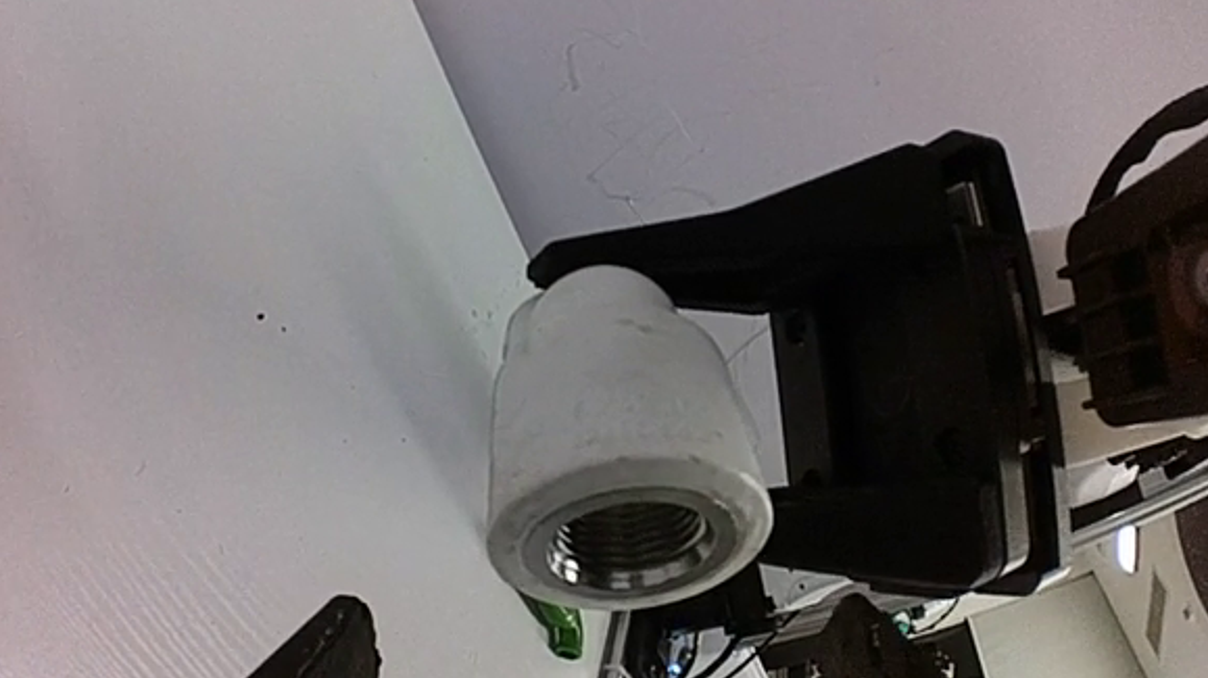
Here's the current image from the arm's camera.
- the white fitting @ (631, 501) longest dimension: 5 centimetres.
